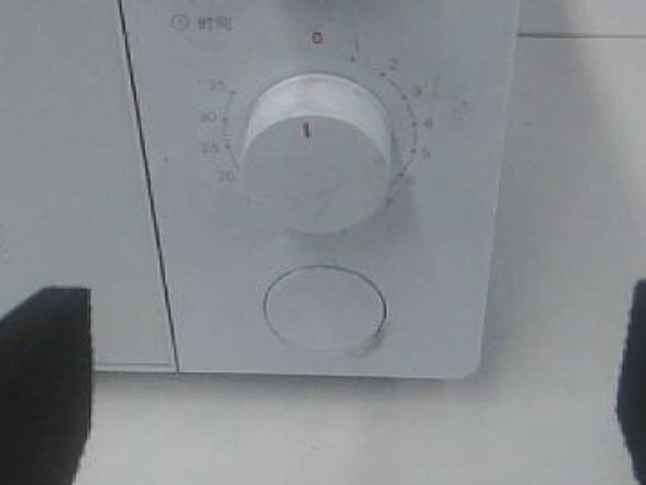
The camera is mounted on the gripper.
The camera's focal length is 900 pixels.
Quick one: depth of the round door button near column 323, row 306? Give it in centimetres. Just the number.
26.2

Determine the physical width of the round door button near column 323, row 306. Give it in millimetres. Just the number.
35

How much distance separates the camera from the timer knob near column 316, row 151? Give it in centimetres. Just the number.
21.6

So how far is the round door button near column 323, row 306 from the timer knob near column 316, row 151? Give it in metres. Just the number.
0.065

